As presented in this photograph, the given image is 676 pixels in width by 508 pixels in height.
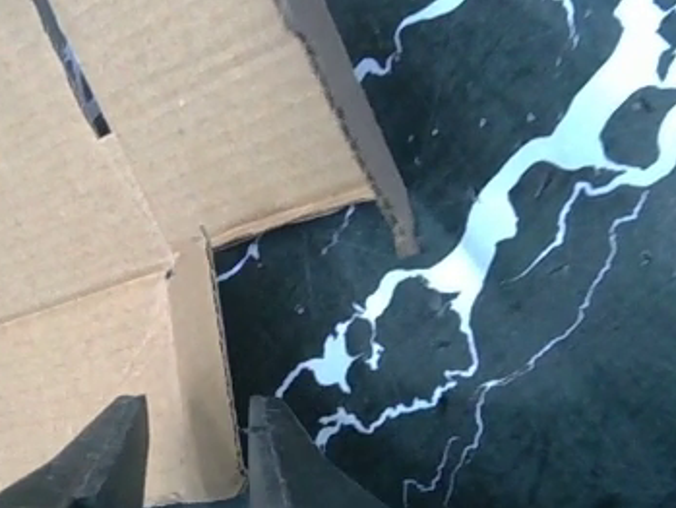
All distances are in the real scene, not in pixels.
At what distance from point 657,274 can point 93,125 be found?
0.107 meters

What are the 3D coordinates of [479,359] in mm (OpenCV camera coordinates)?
(24, 18, 146)

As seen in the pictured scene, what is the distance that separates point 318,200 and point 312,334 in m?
0.027

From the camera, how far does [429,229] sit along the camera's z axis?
6.03 inches

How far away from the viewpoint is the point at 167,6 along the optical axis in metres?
0.146

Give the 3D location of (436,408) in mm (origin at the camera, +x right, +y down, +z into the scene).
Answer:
(17, 27, 149)

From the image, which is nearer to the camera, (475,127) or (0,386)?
(475,127)

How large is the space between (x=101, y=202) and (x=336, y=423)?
0.220 ft

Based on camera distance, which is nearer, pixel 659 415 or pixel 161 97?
pixel 659 415

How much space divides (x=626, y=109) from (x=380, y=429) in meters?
0.067

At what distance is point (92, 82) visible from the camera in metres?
0.161

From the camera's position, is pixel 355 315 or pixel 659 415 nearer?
pixel 659 415

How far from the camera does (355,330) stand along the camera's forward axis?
0.158 meters

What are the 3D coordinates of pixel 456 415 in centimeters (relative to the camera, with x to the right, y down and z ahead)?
(2.0, 2.8, 14.7)

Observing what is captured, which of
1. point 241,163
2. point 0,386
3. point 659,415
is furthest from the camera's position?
point 0,386

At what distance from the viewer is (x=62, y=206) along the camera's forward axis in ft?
0.580

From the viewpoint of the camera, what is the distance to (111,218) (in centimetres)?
17.3

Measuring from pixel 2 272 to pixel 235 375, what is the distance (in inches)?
2.47

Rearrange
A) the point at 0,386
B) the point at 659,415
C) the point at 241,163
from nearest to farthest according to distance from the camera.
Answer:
the point at 659,415 → the point at 241,163 → the point at 0,386

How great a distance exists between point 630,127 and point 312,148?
50 millimetres

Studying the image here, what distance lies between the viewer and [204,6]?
0.143 metres

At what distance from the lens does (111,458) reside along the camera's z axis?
0.341 ft

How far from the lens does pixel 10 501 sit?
0.089 m
